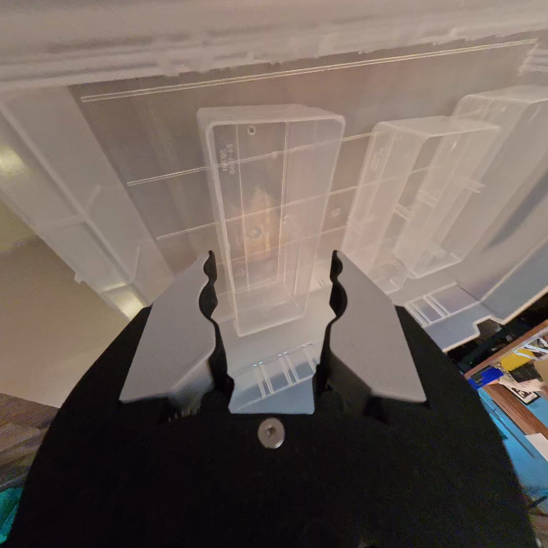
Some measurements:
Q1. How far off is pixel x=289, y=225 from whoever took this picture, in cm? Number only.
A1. 16.9

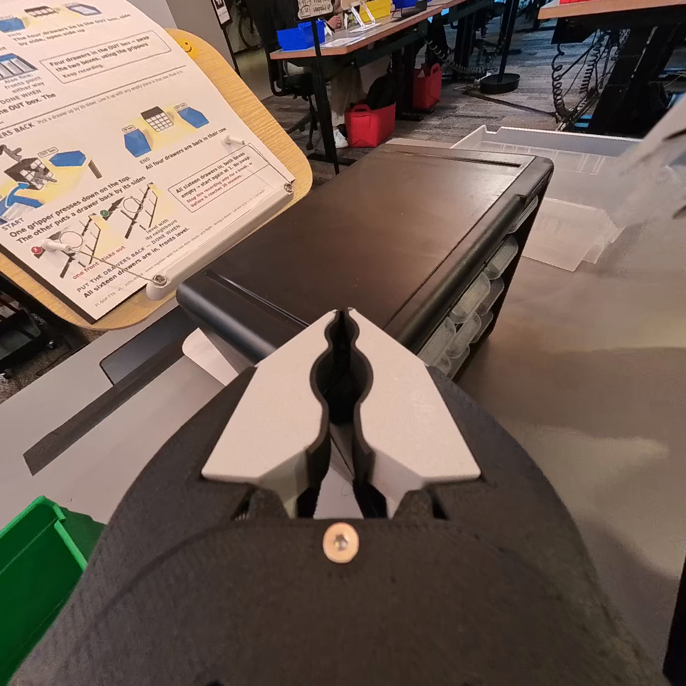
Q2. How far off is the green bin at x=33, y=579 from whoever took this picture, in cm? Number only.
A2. 25.3

